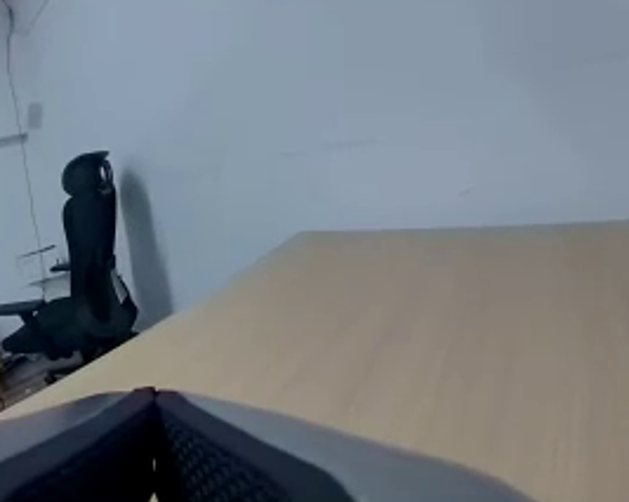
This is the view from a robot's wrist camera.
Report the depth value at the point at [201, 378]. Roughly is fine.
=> 17 in
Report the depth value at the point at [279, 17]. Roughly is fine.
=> 33 in
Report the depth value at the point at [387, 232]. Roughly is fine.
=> 36 in
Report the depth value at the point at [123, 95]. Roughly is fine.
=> 47 in
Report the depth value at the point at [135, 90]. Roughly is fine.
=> 46 in
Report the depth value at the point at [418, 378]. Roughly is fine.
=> 16 in
